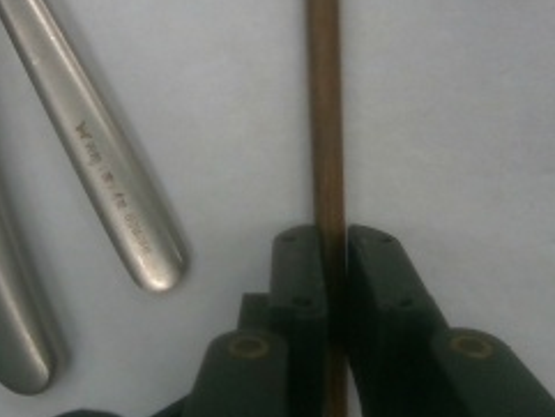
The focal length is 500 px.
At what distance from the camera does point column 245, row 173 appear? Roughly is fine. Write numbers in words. eleven centimetres
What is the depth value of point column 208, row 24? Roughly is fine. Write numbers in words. ten centimetres
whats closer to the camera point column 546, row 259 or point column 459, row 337 point column 459, row 337
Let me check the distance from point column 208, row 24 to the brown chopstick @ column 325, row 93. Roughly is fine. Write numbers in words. three centimetres
